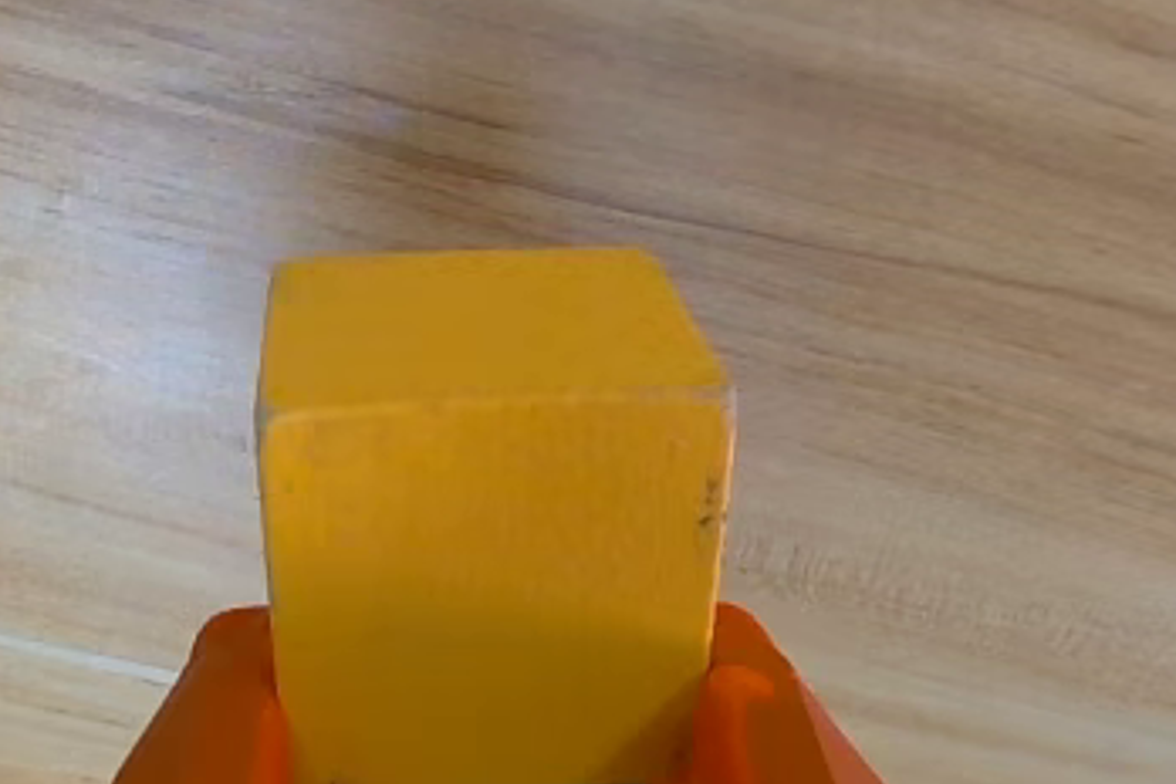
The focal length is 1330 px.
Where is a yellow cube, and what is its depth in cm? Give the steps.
Location: (495, 430)
Edges: (266, 532), (725, 511)
Size in pixels = √((725 - 266)² + (532 - 511)²) = 459 px
Real size ≈ 4.0 cm
Depth = focal length × real size / size in pixels = 1330 × 4.0 / 459 = 11.6 cm
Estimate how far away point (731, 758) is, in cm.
11.5
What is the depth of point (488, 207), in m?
0.202
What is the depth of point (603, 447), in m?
0.112
